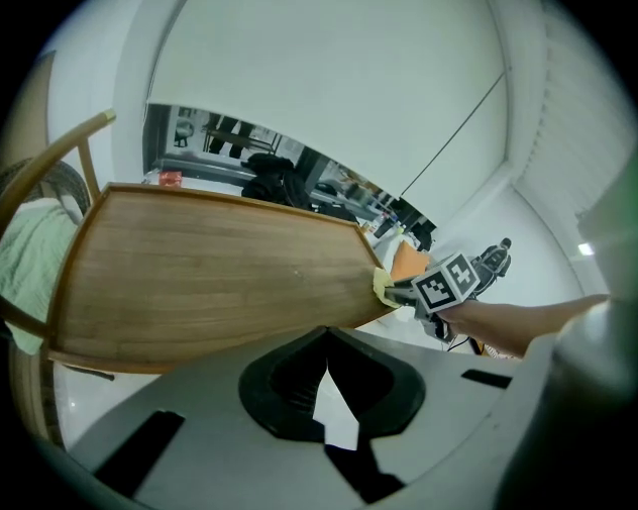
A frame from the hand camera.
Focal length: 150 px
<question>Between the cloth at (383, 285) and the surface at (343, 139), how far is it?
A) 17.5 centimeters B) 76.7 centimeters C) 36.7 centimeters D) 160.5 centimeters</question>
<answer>B</answer>
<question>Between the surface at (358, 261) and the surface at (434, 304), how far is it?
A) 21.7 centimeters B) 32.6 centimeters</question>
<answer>A</answer>
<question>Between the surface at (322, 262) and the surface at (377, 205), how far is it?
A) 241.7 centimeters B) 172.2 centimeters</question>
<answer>B</answer>
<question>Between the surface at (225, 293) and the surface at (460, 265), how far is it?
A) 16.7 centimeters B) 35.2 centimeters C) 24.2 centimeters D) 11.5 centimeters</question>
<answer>B</answer>
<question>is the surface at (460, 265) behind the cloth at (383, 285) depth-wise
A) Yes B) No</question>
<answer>B</answer>
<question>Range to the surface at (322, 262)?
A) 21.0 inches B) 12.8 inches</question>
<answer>B</answer>
